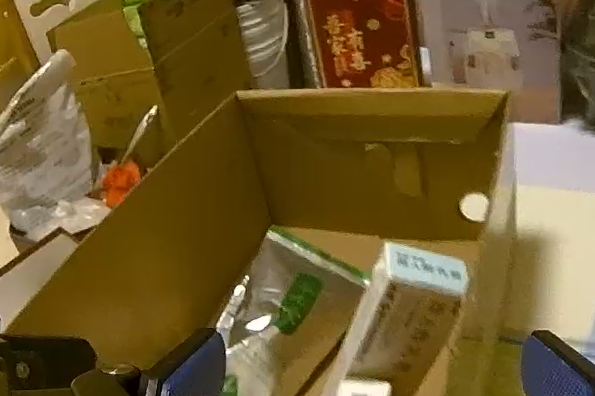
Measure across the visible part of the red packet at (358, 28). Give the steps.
Real size ≈ 10.6 cm
Endpoints: (313, 34), (413, 23)
Size in pixels = √((413 - 313)² + (34 - 23)²) = 101 px
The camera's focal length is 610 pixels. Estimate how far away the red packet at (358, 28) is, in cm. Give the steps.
Distance = focal length × real size / size in pixels = 610 × 10.6 / 101 = 64.0 cm
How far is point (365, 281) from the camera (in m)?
0.430
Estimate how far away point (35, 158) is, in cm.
105.6
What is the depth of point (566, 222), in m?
0.468
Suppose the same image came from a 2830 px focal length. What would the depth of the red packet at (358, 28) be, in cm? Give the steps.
Distance = focal length × real size / size in pixels = 2830 × 10.6 / 101 = 297.0 cm
